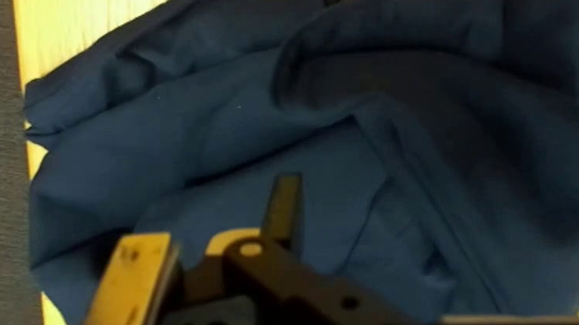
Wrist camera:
(1) Less than 40 centimetres from the camera: is that where the spot at pixel (559, 242) is? Return a boolean.
Solution: true
(2) Along the camera's viewing axis, how much farther is the spot at pixel (108, 155) than the spot at pixel (561, 66)? Give it in cm. Round it. Leave out the unit.
Solution: 6
(3) Do you think the spot at pixel (117, 8) or the spot at pixel (331, 64) is closer to the camera?
Solution: spot at pixel (331, 64)
(4) From the spot at pixel (501, 82), how far is the spot at pixel (108, 155)? Give it in cm. Round it. Leave out the unit.
Solution: 18
(5) What's the camera's distance to the spot at pixel (478, 235)? Give it in cm. Round it. Leave out the unit.
Solution: 22
(6) Camera distance of the spot at pixel (501, 82)? Give it in cm. Round it. Leave out the unit.
Solution: 22
(7) how far apart the spot at pixel (331, 64) and the spot at pixel (117, 8)
Give it in cm. Round it. Leave out the unit.
Solution: 11
